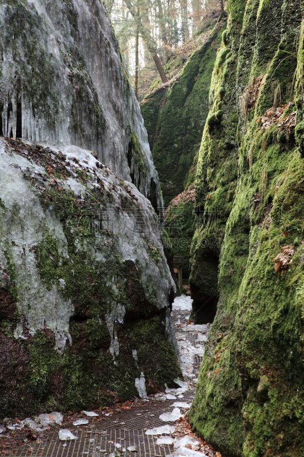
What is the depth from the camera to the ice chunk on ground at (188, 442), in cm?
444.9
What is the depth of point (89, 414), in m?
5.652
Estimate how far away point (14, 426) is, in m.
4.895
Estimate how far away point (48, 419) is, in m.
5.242
